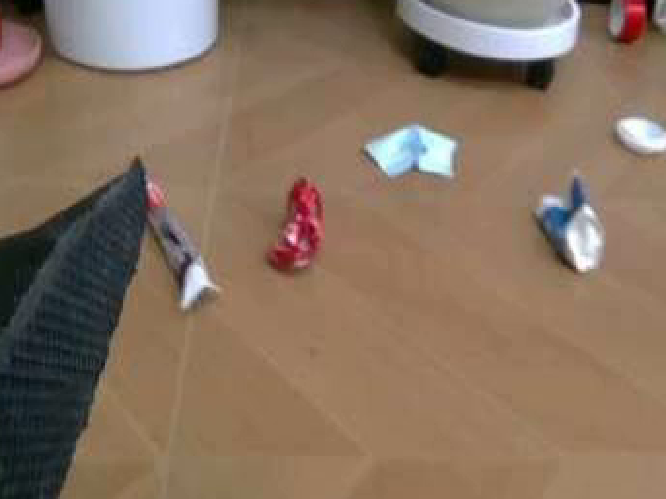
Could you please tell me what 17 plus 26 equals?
43
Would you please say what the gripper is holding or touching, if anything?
The dark ribbed finger on the left overlaps a long, thin wrapper in view, but it isn't clear whether it is touching it.
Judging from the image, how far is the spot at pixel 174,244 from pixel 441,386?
~363 millimetres.
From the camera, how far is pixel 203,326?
~760 millimetres.
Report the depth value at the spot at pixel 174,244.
~814 millimetres.
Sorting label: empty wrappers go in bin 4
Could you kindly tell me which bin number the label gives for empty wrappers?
Bin 4
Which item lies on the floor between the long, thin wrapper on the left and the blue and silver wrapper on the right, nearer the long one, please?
A shiny red crumpled wrapper lies between them, nearer the long one.
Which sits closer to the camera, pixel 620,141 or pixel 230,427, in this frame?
Pixel 230,427.
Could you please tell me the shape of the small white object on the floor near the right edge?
Round and shallow
